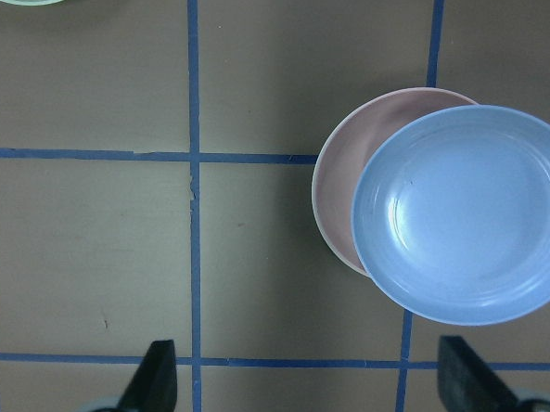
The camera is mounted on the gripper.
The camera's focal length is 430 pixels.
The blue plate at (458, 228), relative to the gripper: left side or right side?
Right.
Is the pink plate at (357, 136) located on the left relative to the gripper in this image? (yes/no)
No.
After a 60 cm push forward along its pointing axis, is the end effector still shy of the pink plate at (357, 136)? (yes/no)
No.
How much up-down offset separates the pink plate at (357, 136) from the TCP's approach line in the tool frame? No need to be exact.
Up by 8 cm.
